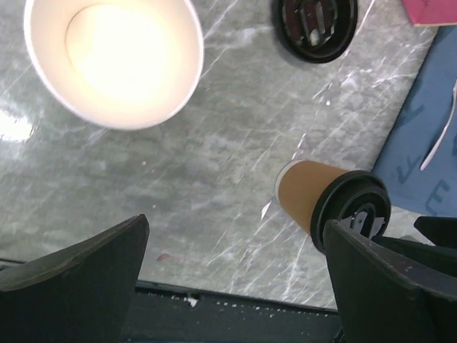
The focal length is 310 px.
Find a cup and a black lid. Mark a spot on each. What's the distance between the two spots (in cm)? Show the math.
Cup: at (118, 56), depth ≈ 24.4 cm
Black lid: at (316, 22), depth ≈ 30.4 cm
Difference across the image ≈ 17.8 cm
Depth difference = 30.4 - 24.4 = 6.0 cm
Straight-line distance = √(difference across the image² + depth difference²) = √(17.8² + 6.0²) = 18.8 cm
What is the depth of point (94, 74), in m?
0.240
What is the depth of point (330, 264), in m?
0.136
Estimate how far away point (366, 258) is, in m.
0.096
